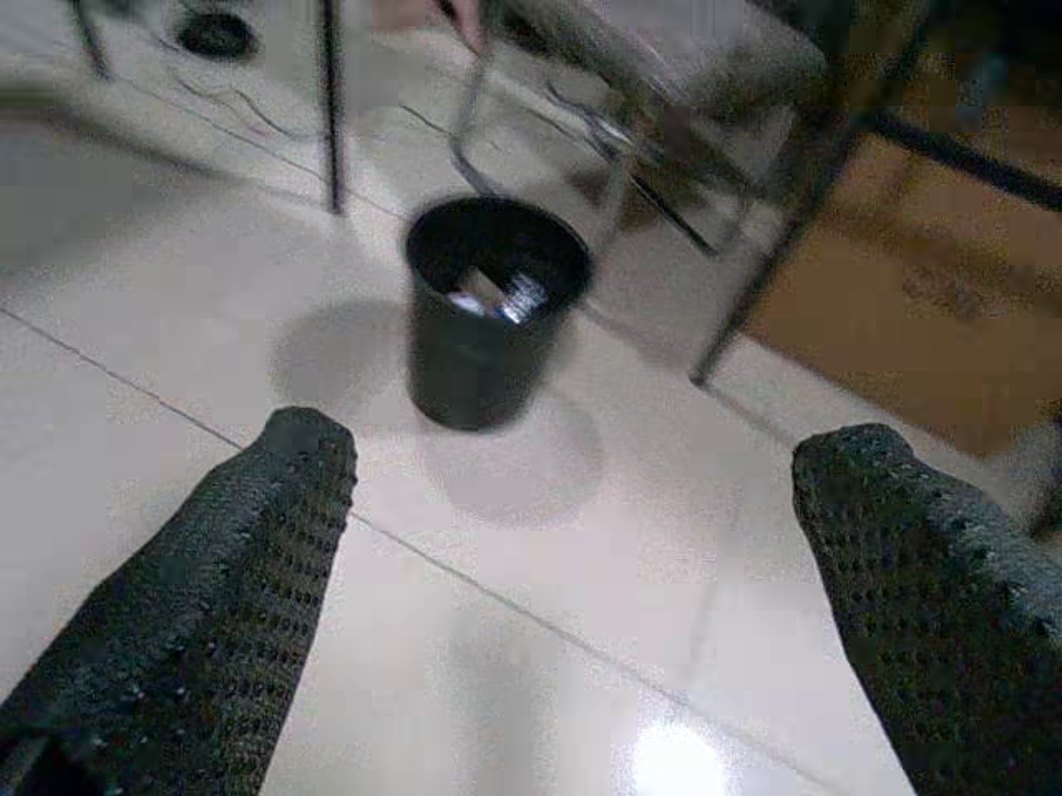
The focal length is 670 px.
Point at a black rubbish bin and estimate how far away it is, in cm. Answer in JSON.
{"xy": [477, 365], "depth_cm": 82.6}
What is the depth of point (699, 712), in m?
0.771
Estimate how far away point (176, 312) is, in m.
0.965
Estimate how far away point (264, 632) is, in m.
0.069
